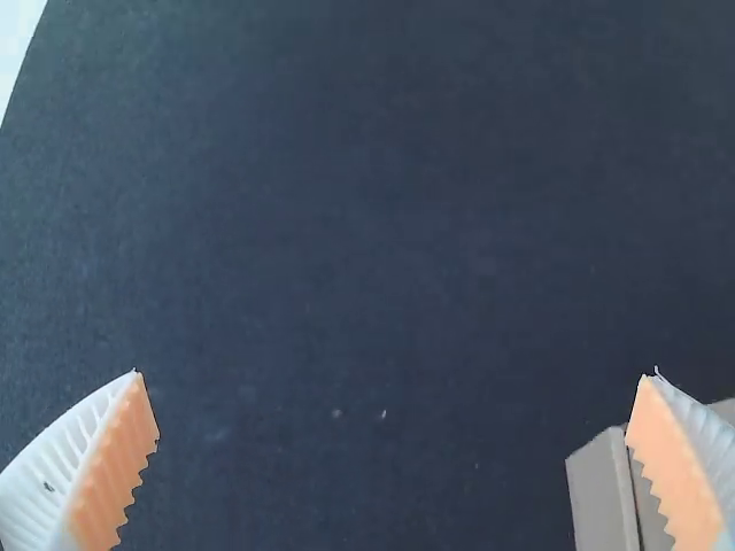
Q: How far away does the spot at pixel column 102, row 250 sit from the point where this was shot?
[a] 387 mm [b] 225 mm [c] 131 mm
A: [a]
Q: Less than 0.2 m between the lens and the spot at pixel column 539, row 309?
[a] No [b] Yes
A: [a]
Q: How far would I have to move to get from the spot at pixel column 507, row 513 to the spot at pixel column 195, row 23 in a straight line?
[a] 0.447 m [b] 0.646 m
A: [a]
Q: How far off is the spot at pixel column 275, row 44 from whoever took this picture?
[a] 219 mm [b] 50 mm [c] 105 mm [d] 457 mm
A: [d]
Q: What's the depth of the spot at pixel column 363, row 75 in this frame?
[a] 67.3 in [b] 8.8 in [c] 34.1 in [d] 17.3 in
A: [d]
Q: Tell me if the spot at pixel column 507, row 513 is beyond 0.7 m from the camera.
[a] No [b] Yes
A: [a]
